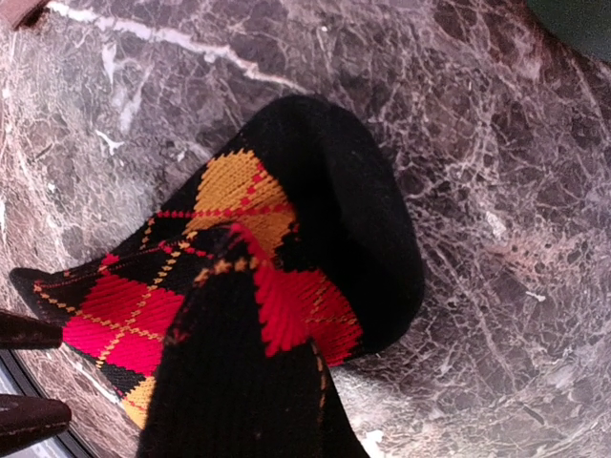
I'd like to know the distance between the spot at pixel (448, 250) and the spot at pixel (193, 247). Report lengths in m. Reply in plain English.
The Euclidean distance from the spot at pixel (448, 250) to the spot at pixel (193, 247) measures 0.07 m.

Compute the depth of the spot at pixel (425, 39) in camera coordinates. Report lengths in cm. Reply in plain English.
Looking through the camera, the spot at pixel (425, 39) is about 8 cm away.

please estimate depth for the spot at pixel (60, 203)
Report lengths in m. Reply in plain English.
The spot at pixel (60, 203) has a depth from the camera of 0.13 m.

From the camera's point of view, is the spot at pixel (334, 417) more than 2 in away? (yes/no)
yes

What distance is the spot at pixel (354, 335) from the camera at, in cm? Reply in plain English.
The range from the camera to the spot at pixel (354, 335) is 9 cm.

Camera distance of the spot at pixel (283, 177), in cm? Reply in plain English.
In camera coordinates, the spot at pixel (283, 177) has a depth of 8 cm.

